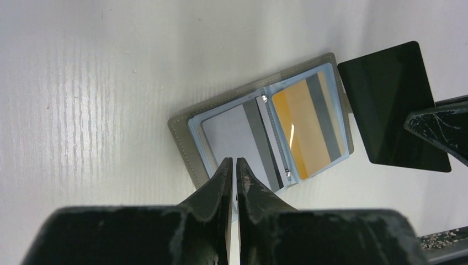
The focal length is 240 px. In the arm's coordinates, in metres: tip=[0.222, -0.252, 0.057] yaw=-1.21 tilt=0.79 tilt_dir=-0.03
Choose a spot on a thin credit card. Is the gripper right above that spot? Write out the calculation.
Thin credit card: pixel (303, 103)
Going straight down, the gripper lands at: (216, 149)
Error right in the image ~ 0.078 m
Error up in the image ~ 0.034 m
Image right, in the arm's axes = (cos(yaw), sin(yaw)) = (cos(-1.21), sin(-1.21)) = (0.353, -0.936)
Image up, in the arm's axes = (-sin(yaw), cos(yaw)) = (0.936, 0.353)
Move = error right * image right + error up * image up = 0.078 * (0.353, -0.936) + 0.034 * (0.936, 0.353) = (0.059, -0.061) m
Target = tip + move = (0.222, -0.252) + (0.059, -0.061) = (0.281, -0.313) m
Length of the move = sqrt(0.059**2 + (-0.061)**2) = 0.085 m
Lined up (within 0.02 m)? 0.085 >= 0.02, so no
